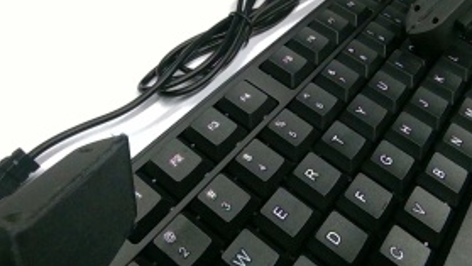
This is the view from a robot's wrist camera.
Let's figure out how wide one of the letter keys is. Answer in millimetres.
17
camera to the letter keys distance pls
Answer in millimetres.
132
